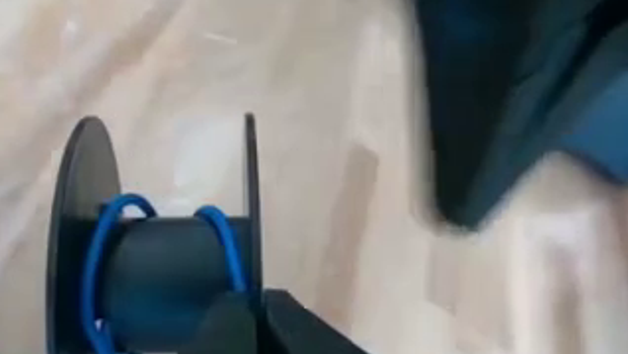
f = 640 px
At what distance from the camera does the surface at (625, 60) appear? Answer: Somewhere near 16.6 cm.
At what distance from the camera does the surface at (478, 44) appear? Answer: Somewhere near 15.5 cm.
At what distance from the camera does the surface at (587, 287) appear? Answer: Somewhere near 31.8 cm.
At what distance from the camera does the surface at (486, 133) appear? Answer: Somewhere near 15.3 cm.
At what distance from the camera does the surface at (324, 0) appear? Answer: Somewhere near 32.4 cm.
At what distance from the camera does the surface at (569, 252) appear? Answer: Somewhere near 32.7 cm.
